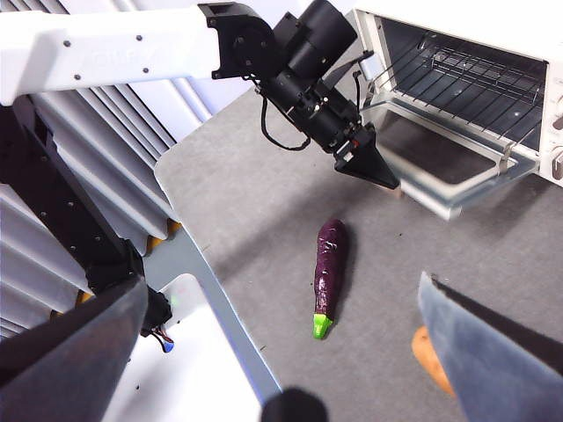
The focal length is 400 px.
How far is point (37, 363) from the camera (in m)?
0.08
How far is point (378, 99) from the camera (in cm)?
69.2
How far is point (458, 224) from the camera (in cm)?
52.9
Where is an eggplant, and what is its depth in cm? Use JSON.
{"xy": [327, 275], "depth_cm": 52.7}
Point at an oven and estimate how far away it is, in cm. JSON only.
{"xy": [475, 88], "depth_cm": 61.8}
